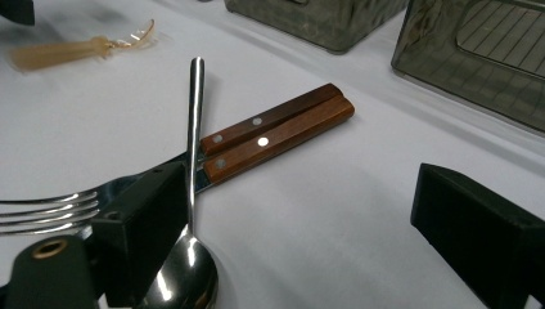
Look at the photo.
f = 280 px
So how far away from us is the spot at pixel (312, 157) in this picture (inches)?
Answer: Looks like 6.5 in.
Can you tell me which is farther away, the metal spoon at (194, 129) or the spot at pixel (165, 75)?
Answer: My answer is the spot at pixel (165, 75).
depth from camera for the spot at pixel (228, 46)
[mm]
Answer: About 248 mm.
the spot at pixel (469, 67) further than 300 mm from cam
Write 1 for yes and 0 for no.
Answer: 0
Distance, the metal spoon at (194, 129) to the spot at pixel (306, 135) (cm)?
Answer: 7.1 cm or so.
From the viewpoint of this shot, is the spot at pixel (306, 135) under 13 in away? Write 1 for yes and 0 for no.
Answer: 1
